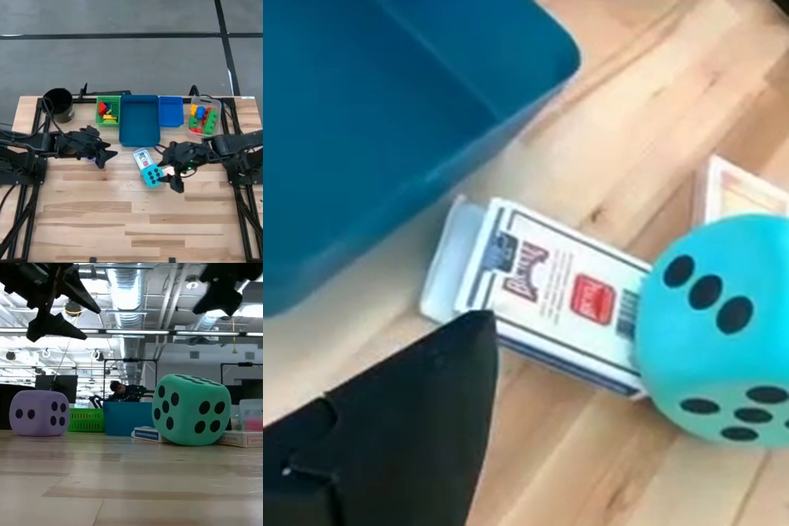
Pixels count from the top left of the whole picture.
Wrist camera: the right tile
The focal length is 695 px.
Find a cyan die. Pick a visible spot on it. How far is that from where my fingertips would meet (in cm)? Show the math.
Where the fingertips would meet: at (690, 343), depth ≈ 11.0 cm
Cyan die: at (751, 328), depth ≈ 27.0 cm
Ahead = object depth − fingertip depth = 27.0 − 11.0 = 16.0 cm
Right of the fingertips ≈ 3.9 cm
Down from the fingertips ≈ 2.2 cm
Distance = √(ahead² + right² + down²) = √(16.0² + 3.9² + 2.2²) = 16.6 cm
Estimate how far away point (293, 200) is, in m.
0.29
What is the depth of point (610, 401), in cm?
32.1
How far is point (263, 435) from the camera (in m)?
0.07
